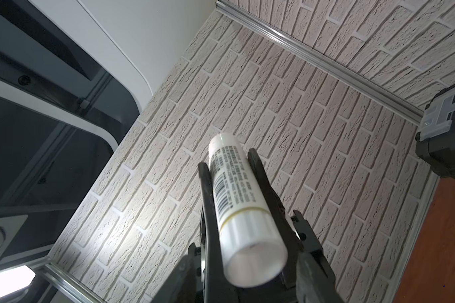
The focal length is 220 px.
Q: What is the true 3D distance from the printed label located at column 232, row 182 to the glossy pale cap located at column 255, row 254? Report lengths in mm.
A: 36 millimetres
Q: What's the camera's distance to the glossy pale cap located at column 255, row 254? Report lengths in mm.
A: 86 millimetres
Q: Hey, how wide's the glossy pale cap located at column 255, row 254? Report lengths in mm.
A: 24 millimetres
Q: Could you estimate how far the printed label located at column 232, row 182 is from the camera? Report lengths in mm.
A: 113 millimetres
